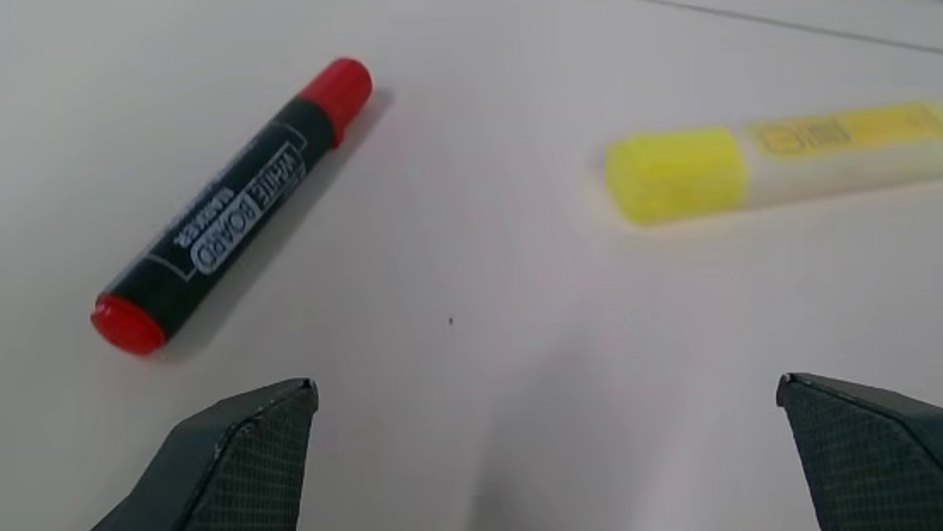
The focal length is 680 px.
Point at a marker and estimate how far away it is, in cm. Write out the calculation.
Location: (159, 291)
Edges: (211, 180), (261, 229)
Size in the image = √((261 − 211)² + (229 − 180)²) = 70 px
Real size ≈ 1.7 cm
Depth = focal length × real size / size in the image = 680 × 1.7 / 70 = 16.5 cm
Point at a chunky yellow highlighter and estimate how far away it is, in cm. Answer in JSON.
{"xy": [673, 176], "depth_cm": 18.8}
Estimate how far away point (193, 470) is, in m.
0.067
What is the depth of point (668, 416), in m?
0.149
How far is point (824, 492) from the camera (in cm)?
9.0
